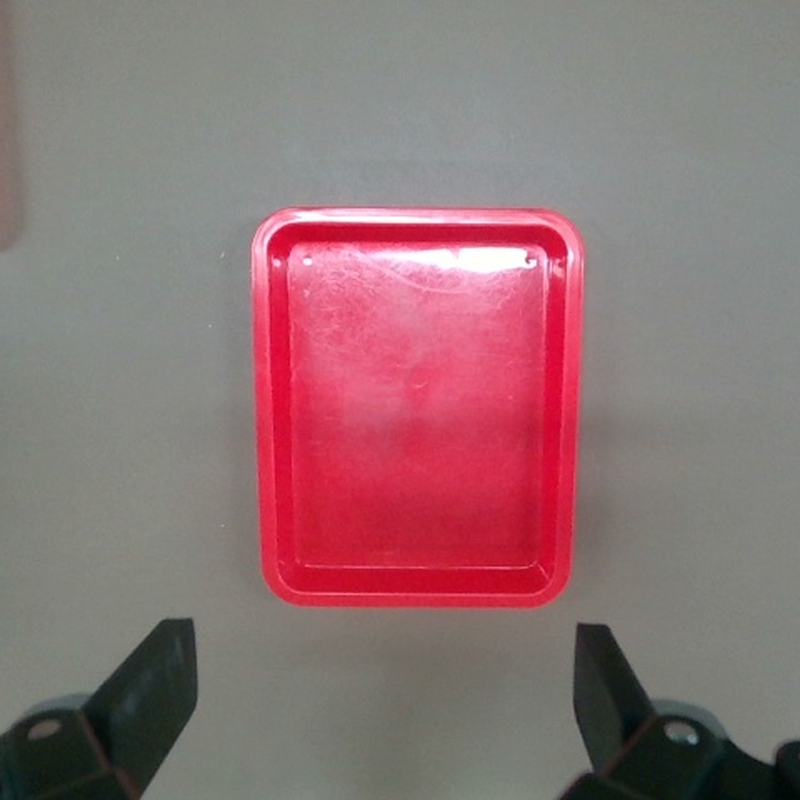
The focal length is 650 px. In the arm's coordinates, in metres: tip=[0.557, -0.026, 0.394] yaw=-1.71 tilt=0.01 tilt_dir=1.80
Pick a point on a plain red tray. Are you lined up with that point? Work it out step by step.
Plain red tray: at (417, 415)
Where the gripper would land: (421, 417)
Gap right in the image ≈ -0.003 m
Gap up in the image ≈ 0.001 m
Image right, in the arm's axes = (cos(yaw), sin(yaw)) = (cos(-1.71), sin(-1.71)) = (-0.139, -0.990)
Image up, in the arm's axes = (-sin(yaw), cos(yaw)) = (0.990, -0.139)
Move = gap right × image right + gap up × image up = -0.003 × (-0.139, -0.990) + 0.001 × (0.990, -0.139) = (0.001, 0.003) m
New position = tip + move = (0.557, -0.026) + (0.001, 0.003) = (0.558, -0.023) m
Distance to move = √(0.001² + 0.003²) = 0.003 m
Lined up (within 0.02 m)? 0.003 < 0.02, so yes
